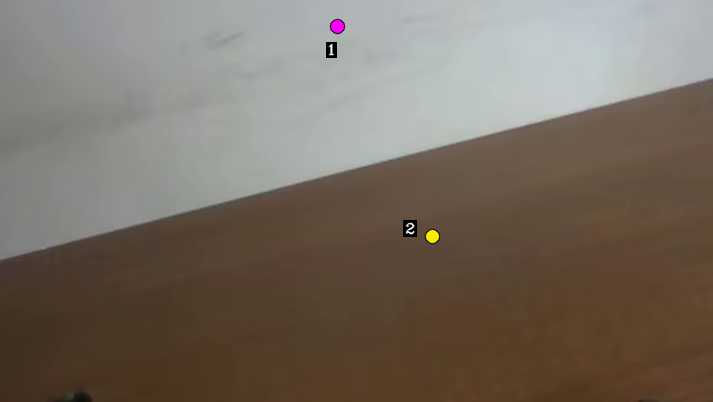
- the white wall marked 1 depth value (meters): 0.572
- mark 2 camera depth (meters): 0.473
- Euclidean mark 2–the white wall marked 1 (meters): 0.246
